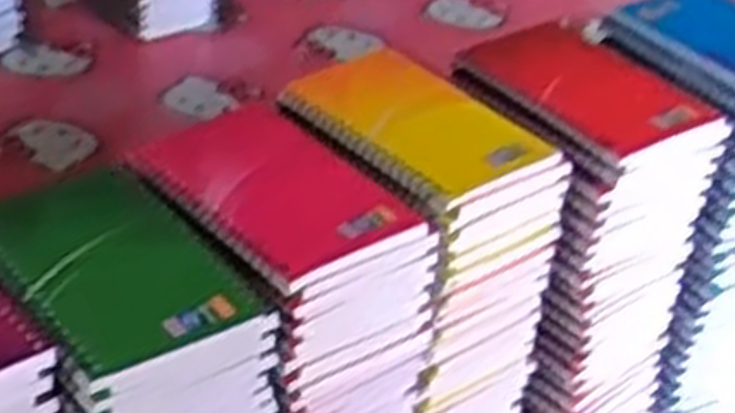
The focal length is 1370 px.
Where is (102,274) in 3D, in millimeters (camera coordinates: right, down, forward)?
(-111, 28, 573)

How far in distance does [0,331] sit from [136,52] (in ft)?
2.641

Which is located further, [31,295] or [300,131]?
[300,131]

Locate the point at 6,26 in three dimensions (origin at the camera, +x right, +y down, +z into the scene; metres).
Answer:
(-0.329, -0.164, 1.240)

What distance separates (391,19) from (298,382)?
0.822 metres

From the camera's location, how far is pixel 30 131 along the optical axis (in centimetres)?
111.7

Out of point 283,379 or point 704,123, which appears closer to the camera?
point 283,379

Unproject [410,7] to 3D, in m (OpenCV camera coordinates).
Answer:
(0.044, -0.205, 1.413)

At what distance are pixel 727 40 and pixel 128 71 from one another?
648 mm

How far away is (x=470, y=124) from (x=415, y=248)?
9.7 centimetres

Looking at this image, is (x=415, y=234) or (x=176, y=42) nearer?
(x=415, y=234)

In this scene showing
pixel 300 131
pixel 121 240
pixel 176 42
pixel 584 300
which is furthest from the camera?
pixel 176 42

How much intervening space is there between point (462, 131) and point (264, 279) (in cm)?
15.7

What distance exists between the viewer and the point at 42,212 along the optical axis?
0.609m

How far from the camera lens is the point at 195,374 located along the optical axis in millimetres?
564

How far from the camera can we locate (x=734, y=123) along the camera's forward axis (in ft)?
2.510

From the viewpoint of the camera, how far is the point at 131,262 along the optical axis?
0.580 m

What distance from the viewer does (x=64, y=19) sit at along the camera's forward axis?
1287 mm

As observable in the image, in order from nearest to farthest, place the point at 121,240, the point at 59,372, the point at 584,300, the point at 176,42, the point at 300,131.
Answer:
the point at 59,372 → the point at 121,240 → the point at 300,131 → the point at 584,300 → the point at 176,42

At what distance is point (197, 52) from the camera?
1.318m

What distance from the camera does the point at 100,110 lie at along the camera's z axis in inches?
46.76

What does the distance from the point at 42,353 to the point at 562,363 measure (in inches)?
14.05

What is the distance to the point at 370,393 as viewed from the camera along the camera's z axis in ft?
2.215
